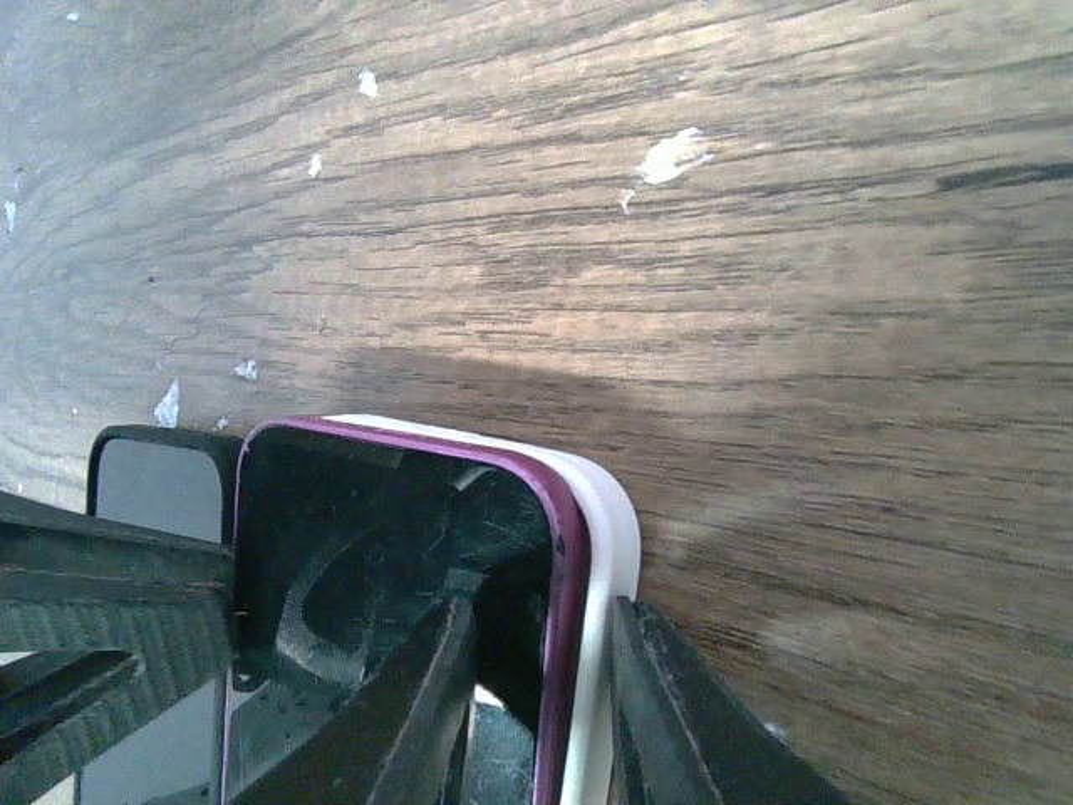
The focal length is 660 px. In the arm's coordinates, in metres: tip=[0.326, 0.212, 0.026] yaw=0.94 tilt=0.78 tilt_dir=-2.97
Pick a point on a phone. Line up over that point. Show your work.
Phone: at (158, 478)
Where the gripper would land: (544, 638)
Offset right in the image ≈ -0.122 m
Offset up in the image ≈ 0.019 m
Image right, in the arm's axes = (cos(yaw), sin(yaw)) = (cos(0.94), sin(0.94)) = (0.590, 0.808)
Image up, in the arm's axes = (-sin(yaw), cos(yaw)) = (-0.808, 0.590)
Move = offset right × image right + offset up × image up = -0.122 × (0.590, 0.808) + 0.019 × (-0.808, 0.590) = (-0.087, -0.087) m
New position = tip + move = (0.326, 0.212) + (-0.087, -0.087) = (0.239, 0.125) m
Length of the move = √((-0.087)² + (-0.087)²) = 0.123 m
Lined up before moving (within 0.02 m)? 0.123 ≥ 0.02, so no
